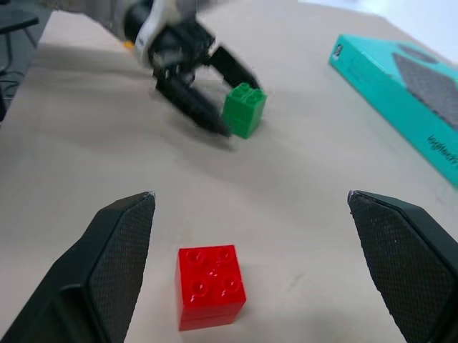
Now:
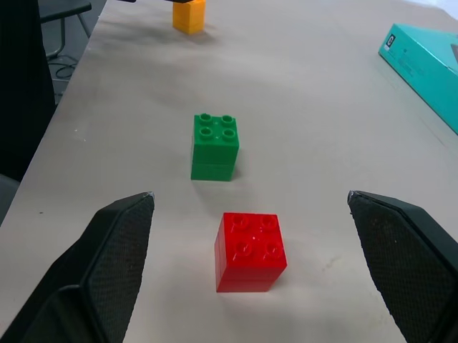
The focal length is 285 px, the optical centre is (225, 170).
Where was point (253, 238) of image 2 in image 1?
[210, 274]
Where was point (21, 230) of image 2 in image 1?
out of view
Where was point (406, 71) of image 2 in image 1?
[355, 79]
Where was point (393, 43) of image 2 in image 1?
[340, 53]
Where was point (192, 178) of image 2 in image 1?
hidden
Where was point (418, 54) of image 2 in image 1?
[364, 63]
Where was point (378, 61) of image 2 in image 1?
[329, 70]
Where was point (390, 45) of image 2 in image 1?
[338, 54]
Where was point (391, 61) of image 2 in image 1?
[341, 69]
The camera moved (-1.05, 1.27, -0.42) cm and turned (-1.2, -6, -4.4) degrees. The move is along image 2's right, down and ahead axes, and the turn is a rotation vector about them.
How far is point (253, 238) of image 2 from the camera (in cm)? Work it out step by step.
In image 1: (210, 274)
Lens distortion: small
With the camera's turn undone = (210, 274) rotated by (1.2, 6, 4.4) degrees = (232, 267)
Shift in y = 267 - 238 = 29 px
Pixels from centre = 267 - 170 = 97 px
Depth = (focal length * move down - pixels from centre * move ahead) / shift = (285 * 1.27 - 97 * (-0.42)) / 29 = (361.95 - (-40.74)) / 29 = 402.69 / 29 = 13.9 cm
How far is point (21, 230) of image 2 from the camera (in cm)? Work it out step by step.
In image 1: out of view, so can't triangulate
Depth by eye: about 15.7 cm
